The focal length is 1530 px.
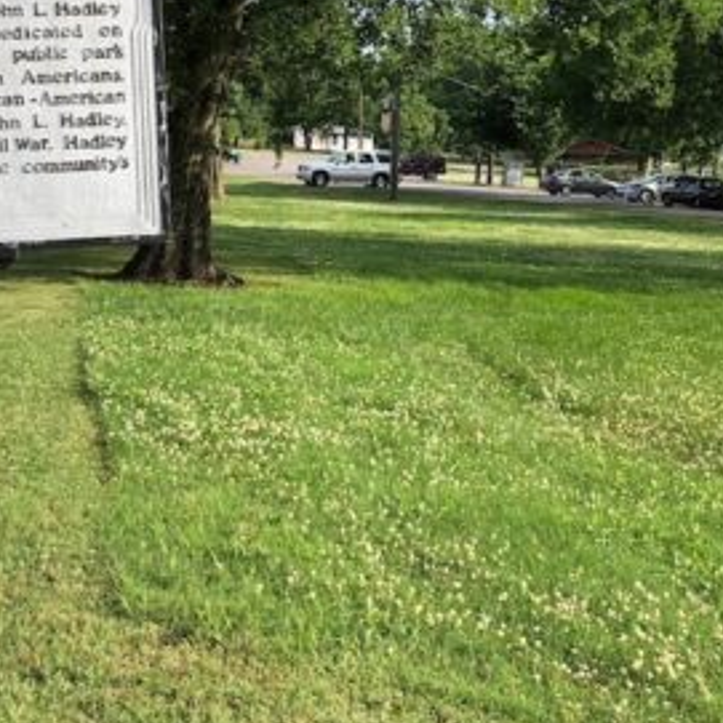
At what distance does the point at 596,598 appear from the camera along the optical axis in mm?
5596

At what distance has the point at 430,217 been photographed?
39.0 metres

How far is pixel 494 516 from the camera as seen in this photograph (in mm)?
6675

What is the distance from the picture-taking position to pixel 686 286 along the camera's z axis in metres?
19.3

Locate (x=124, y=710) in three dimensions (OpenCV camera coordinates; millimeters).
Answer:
(-687, 1001, 4479)

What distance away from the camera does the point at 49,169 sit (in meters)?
3.20

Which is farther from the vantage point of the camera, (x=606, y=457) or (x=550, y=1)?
(x=550, y=1)

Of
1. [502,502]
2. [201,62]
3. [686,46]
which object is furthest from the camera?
[686,46]

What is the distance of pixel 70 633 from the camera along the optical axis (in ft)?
16.8

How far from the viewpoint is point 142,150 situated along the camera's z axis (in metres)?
3.29

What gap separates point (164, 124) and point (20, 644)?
2332 millimetres

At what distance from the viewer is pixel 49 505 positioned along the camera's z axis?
21.9 feet

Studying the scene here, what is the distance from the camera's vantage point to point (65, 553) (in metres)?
5.98

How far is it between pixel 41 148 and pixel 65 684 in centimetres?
206

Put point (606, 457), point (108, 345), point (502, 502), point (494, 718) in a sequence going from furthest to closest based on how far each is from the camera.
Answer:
point (108, 345) > point (606, 457) > point (502, 502) > point (494, 718)

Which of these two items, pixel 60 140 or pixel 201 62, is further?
pixel 201 62

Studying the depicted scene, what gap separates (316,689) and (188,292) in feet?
37.2

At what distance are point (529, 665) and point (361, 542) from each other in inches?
52.9

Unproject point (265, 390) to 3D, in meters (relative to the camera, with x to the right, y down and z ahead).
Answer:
(-0.61, 0.18, 9.65)

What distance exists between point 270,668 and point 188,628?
1.49 ft

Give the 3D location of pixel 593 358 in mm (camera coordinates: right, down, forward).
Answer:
(1808, -33, 12157)

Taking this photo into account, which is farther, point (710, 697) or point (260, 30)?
point (260, 30)

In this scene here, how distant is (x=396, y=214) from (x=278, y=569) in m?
34.6
